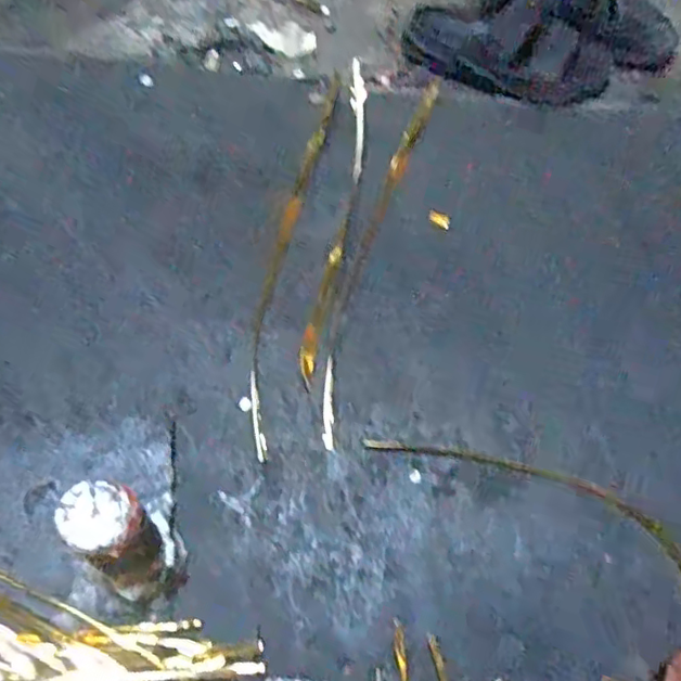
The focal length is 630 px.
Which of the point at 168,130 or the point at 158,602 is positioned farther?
the point at 168,130

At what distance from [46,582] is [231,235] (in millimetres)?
382

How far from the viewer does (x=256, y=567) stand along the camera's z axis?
56.0cm

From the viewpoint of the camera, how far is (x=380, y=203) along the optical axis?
70.7 cm

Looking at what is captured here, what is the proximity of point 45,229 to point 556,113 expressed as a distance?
600mm

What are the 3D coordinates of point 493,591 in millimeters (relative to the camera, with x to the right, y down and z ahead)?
(137, 225, 565)

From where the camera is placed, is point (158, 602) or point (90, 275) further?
point (90, 275)

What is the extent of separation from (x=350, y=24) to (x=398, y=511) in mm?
655

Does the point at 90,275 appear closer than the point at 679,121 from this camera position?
Yes

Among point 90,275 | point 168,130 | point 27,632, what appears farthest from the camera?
point 168,130

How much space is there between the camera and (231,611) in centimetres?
54.7

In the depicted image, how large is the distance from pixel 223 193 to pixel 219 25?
0.952 feet

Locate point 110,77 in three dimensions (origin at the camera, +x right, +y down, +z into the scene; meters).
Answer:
(-0.274, -0.312, 0.749)

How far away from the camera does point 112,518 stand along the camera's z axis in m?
0.418

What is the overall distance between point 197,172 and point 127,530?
0.433 m

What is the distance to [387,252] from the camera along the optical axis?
27.06 inches

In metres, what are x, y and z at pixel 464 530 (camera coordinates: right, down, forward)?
(0.115, 0.176, 0.583)

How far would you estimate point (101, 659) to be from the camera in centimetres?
52.8

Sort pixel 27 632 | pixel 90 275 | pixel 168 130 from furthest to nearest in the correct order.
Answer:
pixel 168 130
pixel 90 275
pixel 27 632

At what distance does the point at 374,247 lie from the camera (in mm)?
688

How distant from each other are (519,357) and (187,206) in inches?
15.47

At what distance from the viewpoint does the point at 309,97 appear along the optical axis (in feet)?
2.588

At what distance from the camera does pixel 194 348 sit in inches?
24.99
